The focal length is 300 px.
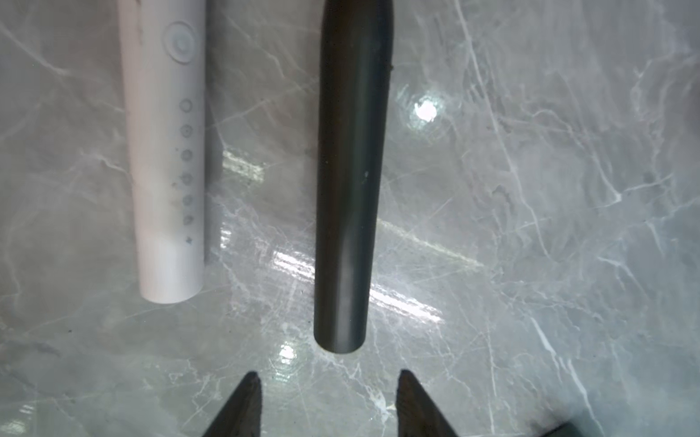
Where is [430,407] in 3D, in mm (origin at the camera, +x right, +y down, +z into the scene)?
(20, 45, 78)

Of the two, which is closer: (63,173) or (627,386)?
(63,173)

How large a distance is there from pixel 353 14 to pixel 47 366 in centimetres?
21.7

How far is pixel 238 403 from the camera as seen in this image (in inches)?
3.03

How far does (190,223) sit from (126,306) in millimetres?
71

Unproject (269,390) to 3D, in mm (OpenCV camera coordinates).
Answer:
(-46, 92, 169)

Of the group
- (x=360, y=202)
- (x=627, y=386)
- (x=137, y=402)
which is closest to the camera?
(x=360, y=202)

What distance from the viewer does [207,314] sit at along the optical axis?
146mm

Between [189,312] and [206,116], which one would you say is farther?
[189,312]

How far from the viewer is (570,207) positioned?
0.142 meters

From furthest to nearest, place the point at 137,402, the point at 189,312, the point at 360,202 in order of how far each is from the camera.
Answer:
the point at 137,402
the point at 189,312
the point at 360,202

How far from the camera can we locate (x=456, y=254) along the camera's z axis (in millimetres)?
146

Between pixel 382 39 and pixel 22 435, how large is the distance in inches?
11.05

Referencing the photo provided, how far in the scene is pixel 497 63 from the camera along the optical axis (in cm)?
11.5

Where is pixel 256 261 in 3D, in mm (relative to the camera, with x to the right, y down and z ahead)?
(-44, 19, 137)

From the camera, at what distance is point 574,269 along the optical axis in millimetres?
155

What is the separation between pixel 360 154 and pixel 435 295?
3.40 inches

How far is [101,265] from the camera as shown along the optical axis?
0.131 meters

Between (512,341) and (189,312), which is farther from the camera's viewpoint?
(512,341)

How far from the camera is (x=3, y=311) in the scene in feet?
0.444

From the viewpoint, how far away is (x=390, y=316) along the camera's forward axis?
0.156m

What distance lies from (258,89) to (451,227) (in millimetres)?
98

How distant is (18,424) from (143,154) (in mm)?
198
